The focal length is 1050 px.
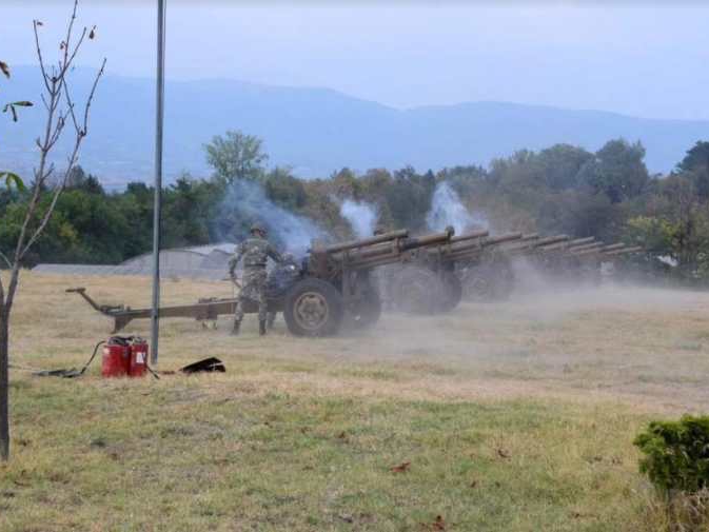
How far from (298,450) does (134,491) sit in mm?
1385

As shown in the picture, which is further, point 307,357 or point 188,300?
point 188,300

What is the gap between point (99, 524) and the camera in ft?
18.0

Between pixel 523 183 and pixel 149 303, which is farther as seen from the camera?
pixel 523 183

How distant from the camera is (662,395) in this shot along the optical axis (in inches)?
434

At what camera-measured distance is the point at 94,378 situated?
9937 millimetres

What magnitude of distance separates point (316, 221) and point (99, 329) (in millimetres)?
14867

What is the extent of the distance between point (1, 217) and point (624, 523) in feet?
140

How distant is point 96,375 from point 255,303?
679cm

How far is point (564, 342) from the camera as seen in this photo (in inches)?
641

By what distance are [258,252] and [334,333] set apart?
175 centimetres

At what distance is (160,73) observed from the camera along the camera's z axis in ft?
36.0

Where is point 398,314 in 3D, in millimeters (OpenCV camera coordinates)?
(875, 958, 20794)

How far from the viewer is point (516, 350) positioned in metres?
15.1

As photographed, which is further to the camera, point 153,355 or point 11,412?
point 153,355

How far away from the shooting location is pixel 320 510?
5.81 meters

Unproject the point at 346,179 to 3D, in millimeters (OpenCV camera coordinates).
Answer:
(-392, -4017, 48908)

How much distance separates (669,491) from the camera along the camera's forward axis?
537 cm

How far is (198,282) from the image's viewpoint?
31.6m

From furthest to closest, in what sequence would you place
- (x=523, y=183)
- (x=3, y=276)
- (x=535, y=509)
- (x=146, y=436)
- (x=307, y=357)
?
(x=523, y=183)
(x=3, y=276)
(x=307, y=357)
(x=146, y=436)
(x=535, y=509)

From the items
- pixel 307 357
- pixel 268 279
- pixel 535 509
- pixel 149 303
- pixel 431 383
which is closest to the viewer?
pixel 535 509

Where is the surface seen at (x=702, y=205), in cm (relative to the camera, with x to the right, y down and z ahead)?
(1395, -241, 4218)

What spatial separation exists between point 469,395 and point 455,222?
28.2m
